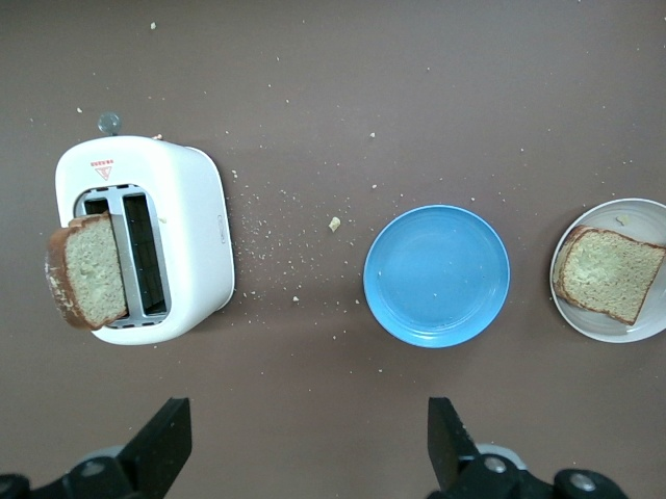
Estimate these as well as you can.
Distance from the end of the fingers to the slice @ (81,267), please.
(A) 31 cm
(B) 80 cm
(C) 19 cm
(D) 49 cm
A
In which direction and by how much should the end effector translate sideways to align with the blue plate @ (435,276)?
(A) 15 cm left
(B) 15 cm right
B
Along the approach direction, how far must the gripper still advance to reach the blue plate?
(A) 40 cm
(B) 28 cm
A
